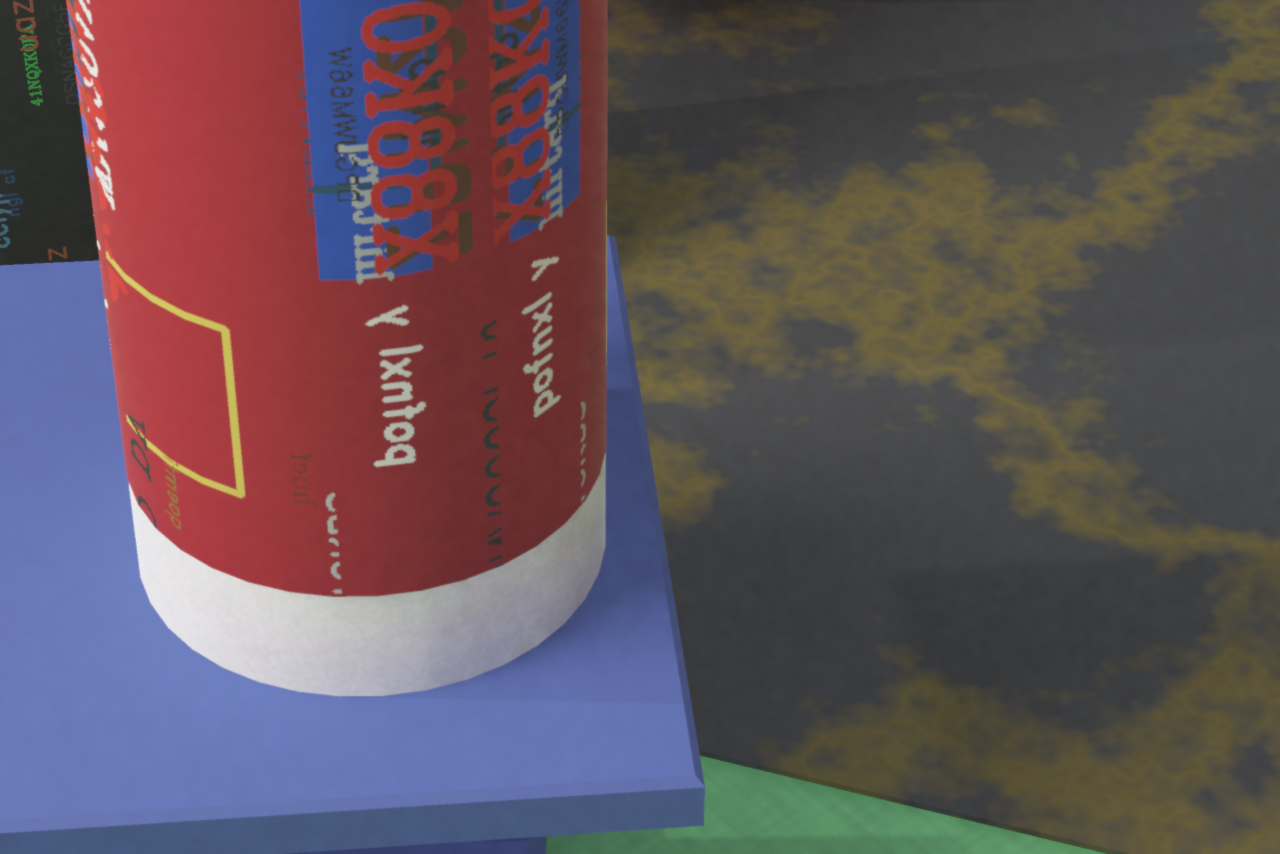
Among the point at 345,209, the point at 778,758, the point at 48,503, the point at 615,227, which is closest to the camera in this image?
the point at 345,209

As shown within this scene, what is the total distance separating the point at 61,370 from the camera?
0.379m

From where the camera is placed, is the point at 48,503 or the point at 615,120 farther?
the point at 615,120

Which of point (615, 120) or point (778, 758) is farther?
point (615, 120)

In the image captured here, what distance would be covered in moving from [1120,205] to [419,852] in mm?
199

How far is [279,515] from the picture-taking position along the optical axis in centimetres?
31.7

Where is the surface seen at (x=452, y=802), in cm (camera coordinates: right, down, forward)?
(-2.0, 4.1, 32.1)

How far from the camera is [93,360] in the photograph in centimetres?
38.1

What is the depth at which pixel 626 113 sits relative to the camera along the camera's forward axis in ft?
1.791

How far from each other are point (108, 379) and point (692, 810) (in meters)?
0.102

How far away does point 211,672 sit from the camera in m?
0.336

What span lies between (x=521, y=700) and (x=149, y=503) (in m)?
0.047

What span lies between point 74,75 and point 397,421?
16.2 centimetres

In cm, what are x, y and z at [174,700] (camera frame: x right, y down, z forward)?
(-5.2, 3.1, 33.2)

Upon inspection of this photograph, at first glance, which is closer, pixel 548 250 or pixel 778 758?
pixel 548 250

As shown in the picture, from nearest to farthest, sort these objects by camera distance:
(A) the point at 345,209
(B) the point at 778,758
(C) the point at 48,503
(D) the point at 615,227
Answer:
(A) the point at 345,209 < (C) the point at 48,503 < (B) the point at 778,758 < (D) the point at 615,227

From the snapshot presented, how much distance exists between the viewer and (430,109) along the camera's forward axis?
0.942 ft

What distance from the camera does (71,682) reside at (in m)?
0.334

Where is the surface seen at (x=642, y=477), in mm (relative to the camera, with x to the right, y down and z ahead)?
(0, 6, 363)

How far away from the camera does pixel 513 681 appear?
335 millimetres

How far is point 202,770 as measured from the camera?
1.061ft

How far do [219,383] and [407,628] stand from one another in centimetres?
3.7

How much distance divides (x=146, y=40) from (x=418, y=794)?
3.46 inches
